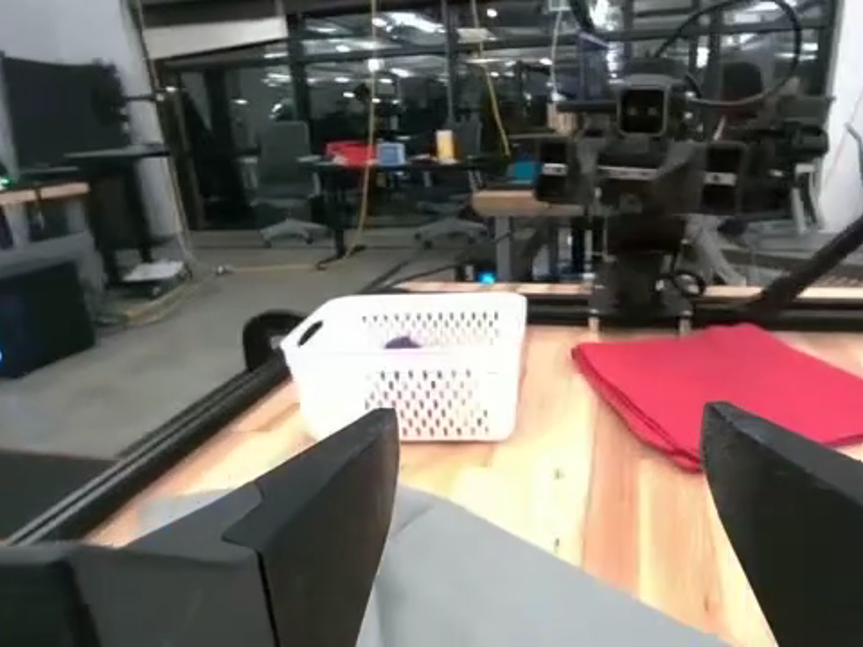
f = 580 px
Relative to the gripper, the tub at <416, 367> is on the left.
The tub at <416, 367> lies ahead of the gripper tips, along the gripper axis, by 12.2 inches.
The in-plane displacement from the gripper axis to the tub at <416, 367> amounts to 2.7 inches left and 4.8 inches down.
